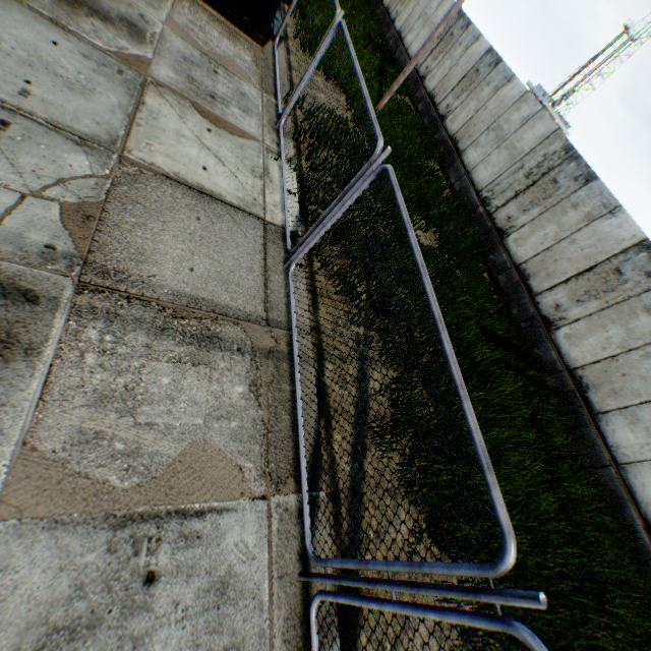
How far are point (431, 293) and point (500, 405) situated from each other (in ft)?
17.7

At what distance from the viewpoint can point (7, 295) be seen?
2727mm

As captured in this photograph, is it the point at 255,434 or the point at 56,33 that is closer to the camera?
the point at 255,434

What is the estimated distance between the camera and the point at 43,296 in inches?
113

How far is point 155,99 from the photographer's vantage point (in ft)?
16.3

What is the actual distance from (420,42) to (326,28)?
338 inches

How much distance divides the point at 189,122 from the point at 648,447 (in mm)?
11441

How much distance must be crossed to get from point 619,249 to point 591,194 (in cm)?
197

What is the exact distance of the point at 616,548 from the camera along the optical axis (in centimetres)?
692

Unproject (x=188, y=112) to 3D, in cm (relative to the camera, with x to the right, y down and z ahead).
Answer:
(-223, -347, 530)

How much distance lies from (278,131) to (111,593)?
747 cm

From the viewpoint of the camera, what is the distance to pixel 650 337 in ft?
25.5

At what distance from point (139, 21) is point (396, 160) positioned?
25.4ft

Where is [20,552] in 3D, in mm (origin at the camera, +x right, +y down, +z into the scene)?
(-1996, 1490, 2133)

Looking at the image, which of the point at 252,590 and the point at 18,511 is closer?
the point at 18,511

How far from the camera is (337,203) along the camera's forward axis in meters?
4.05

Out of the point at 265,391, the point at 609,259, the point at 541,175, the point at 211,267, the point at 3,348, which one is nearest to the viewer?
the point at 3,348

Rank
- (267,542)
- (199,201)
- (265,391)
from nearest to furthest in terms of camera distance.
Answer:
(267,542), (265,391), (199,201)

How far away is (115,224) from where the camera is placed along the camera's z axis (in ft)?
11.9

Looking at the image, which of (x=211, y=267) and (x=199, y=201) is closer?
(x=211, y=267)

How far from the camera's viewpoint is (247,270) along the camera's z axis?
177 inches

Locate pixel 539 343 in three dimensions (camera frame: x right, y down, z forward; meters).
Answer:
(6.33, 0.53, 9.62)

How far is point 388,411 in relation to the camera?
514 centimetres
